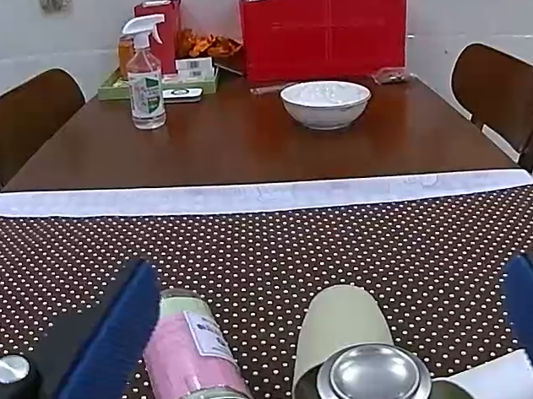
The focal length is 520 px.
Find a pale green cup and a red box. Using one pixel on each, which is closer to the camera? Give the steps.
Pale green cup: at (343, 333), depth ≈ 34.7 cm
Red box: at (323, 34), depth ≈ 125.4 cm
Depths: 34.7 < 125.4
Answer: pale green cup
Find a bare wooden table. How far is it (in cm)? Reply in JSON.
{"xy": [258, 148], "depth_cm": 85.9}
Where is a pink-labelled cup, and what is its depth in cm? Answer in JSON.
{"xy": [199, 375], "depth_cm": 31.6}
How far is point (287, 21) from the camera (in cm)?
123.7
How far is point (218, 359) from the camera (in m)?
0.34
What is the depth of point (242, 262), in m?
0.55
